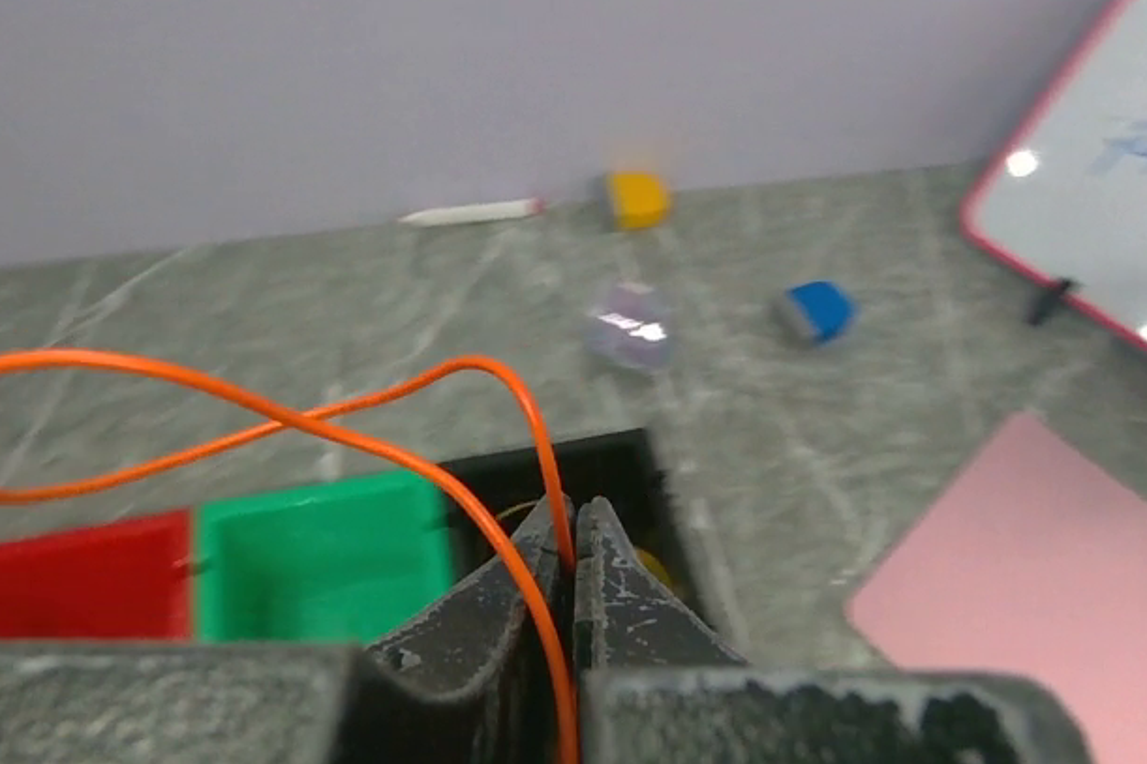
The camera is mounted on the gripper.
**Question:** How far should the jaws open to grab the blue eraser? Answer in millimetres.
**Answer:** 48 mm.

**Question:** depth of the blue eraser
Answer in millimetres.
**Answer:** 582 mm.

